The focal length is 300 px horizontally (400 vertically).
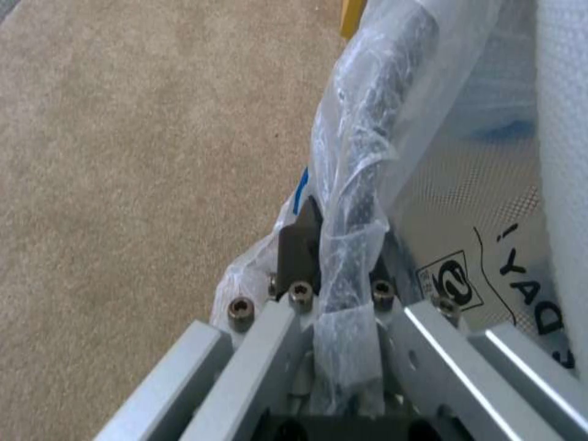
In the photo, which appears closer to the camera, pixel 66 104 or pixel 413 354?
pixel 413 354

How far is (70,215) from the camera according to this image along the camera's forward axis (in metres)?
0.36

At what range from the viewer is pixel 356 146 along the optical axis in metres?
0.11

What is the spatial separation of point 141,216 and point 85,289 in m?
0.09

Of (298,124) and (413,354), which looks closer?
(413,354)

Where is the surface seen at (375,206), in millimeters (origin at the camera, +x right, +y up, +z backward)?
(29, 4, -104)

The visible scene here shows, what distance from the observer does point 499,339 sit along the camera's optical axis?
3.01 inches

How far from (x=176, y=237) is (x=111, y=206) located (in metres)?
0.09

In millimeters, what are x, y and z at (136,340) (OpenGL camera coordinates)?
(-171, -97, -322)

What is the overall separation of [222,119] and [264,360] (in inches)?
16.59

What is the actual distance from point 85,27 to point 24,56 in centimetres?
9.0

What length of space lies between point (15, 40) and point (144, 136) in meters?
0.24

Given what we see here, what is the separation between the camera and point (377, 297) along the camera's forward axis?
100mm

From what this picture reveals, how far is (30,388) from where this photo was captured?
11.37 inches

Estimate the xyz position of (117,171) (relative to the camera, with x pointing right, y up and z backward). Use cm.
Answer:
(-23.2, 5.1, -39.2)

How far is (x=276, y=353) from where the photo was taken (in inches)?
3.00

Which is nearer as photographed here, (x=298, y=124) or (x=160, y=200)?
(x=160, y=200)

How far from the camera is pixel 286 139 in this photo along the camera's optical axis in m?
0.47

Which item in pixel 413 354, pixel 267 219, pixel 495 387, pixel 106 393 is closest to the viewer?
pixel 495 387

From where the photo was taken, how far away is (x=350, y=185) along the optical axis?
105 millimetres

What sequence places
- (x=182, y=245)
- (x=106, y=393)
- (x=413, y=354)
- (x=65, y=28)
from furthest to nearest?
1. (x=65, y=28)
2. (x=182, y=245)
3. (x=106, y=393)
4. (x=413, y=354)

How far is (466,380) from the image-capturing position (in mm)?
66

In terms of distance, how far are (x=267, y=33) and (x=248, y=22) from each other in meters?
0.04
